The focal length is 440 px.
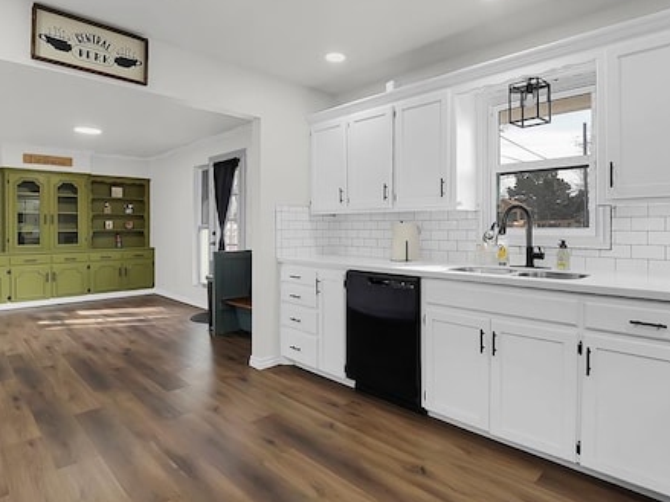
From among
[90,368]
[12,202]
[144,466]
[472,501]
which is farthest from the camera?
[12,202]

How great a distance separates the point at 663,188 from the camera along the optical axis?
6.76 feet

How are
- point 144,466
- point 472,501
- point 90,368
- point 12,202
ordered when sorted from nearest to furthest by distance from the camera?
point 472,501 < point 144,466 < point 90,368 < point 12,202

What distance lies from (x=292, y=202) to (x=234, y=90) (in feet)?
3.48

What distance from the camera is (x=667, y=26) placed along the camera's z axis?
2.00 m

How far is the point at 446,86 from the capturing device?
2.98 metres

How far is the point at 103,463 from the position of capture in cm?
243

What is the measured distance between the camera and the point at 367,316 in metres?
3.11

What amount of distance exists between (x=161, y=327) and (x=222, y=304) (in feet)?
3.06

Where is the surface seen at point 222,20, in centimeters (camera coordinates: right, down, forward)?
(-71, -147, 278)

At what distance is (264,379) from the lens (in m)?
3.61

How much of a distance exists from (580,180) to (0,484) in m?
3.58

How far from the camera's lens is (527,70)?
2.57 metres

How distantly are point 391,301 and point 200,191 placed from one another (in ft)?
15.4

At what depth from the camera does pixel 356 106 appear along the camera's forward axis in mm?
3580

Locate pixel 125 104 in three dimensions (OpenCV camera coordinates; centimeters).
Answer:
(-208, -148, 449)

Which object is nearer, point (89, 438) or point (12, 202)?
point (89, 438)

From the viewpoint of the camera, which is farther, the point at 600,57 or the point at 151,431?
the point at 151,431

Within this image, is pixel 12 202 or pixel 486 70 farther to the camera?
pixel 12 202

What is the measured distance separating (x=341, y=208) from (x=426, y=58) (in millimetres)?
1393

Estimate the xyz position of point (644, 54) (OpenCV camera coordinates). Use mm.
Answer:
(1573, -999, 2078)

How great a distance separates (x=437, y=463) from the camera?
229 cm

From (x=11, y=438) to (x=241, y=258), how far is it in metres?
2.94
